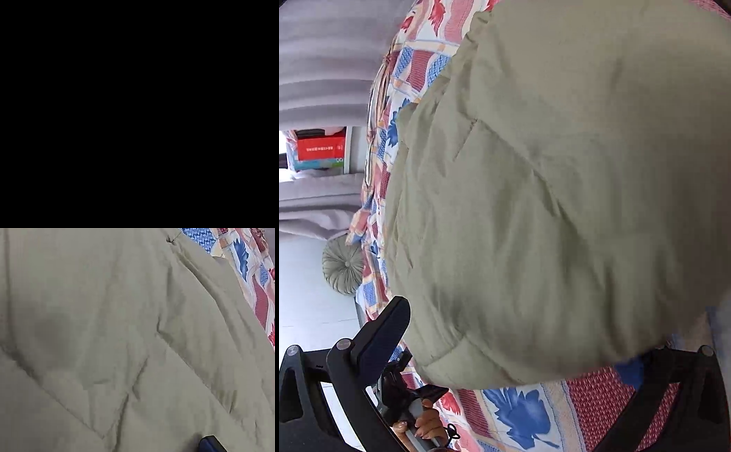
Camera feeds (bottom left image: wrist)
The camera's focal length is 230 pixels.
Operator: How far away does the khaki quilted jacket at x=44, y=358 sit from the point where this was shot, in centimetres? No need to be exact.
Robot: 8 cm
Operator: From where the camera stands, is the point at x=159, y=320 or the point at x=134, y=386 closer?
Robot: the point at x=134, y=386
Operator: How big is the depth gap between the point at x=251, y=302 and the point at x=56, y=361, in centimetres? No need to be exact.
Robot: 39 cm
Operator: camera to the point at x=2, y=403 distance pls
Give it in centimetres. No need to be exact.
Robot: 6 cm
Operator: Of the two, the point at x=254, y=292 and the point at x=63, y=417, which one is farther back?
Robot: the point at x=254, y=292
